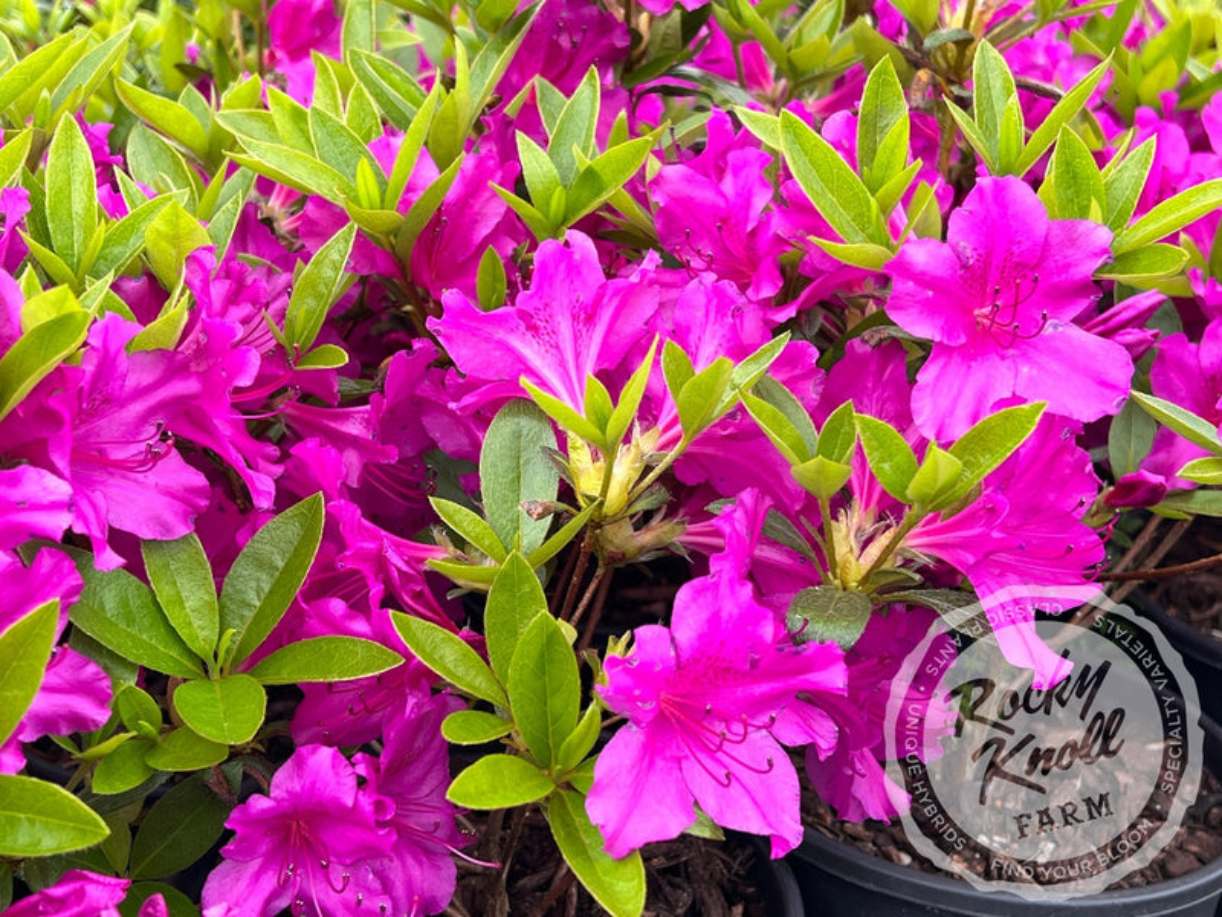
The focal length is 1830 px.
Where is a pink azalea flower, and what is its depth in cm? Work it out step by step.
Location: (709, 720)
Edge pixels: (623, 855), (764, 607)
Span in the image = sqrt((764 - 623)^2 + (855 - 607)^2) = 285 px
Physical span: about 5.9 cm
Distance from the camera = focal length * physical span / span in the image = 1830 * 5.9 / 285 = 37.9 cm
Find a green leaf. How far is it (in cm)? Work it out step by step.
Location: (269, 575)
Edge pixels: (229, 662), (315, 494)
Span in the image = sqrt((315 - 229)^2 + (662 - 494)^2) = 189 px
Physical span: about 4.1 cm
Distance from the camera = focal length * physical span / span in the image = 1830 * 4.1 / 189 = 39.7 cm
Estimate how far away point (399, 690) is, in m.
0.415
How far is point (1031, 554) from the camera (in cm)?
40.9
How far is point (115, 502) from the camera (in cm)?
38.0
